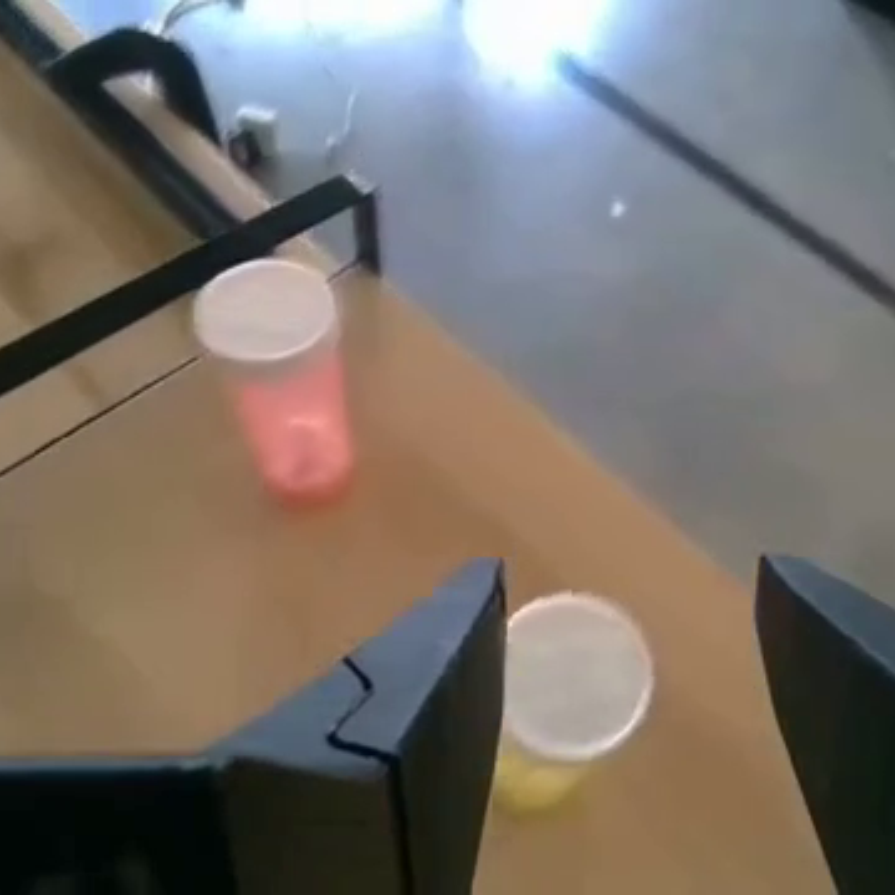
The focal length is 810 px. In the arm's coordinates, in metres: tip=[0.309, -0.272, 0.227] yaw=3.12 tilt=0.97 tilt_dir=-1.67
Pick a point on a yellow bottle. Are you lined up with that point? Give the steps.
Yellow bottle: at (565, 684)
Spot straight below the gripper: (617, 651)
Gap right in the image ≈ -0.009 m
Gap up in the image ≈ -0.006 m
Image right, in the arm's axes = (cos(yaw), sin(yaw)) = (cos(3.12), sin(3.12)) = (-1.000, 0.022)
Image up, in the arm's axes = (-sin(yaw), cos(yaw)) = (-0.022, -1.000)
Move = gap right × image right + gap up × image up = -0.009 × (-1.000, 0.022) + (-0.006) × (-0.022, -1.000) = (0.009, 0.006) m
New position = tip + move = (0.309, -0.272) + (0.009, 0.006) = (0.318, -0.266) m
Length of the move = √(0.009² + 0.006²) = 0.011 m
Lined up (within 0.02 m)? 0.011 < 0.02, so yes
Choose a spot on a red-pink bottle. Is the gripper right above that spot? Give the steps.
Red-pink bottle: at (284, 374)
Spot straight below the gripper: (617, 651)
Gap right in the image ≈ -0.063 m
Gap up in the image ≈ 0.054 m
Image right, in the arm's axes = (cos(yaw), sin(yaw)) = (cos(3.12), sin(3.12)) = (-1.000, 0.022)
Image up, in the arm's axes = (-sin(yaw), cos(yaw)) = (-0.022, -1.000)
Move = gap right × image right + gap up × image up = -0.063 × (-1.000, 0.022) + 0.054 × (-0.022, -1.000) = (0.062, -0.055) m
New position = tip + move = (0.309, -0.272) + (0.062, -0.055) = (0.371, -0.327) m
Length of the move = √(0.062² + (-0.055)²) = 0.083 m
Lined up (within 0.02 m)? 0.083 ≥ 0.02, so no
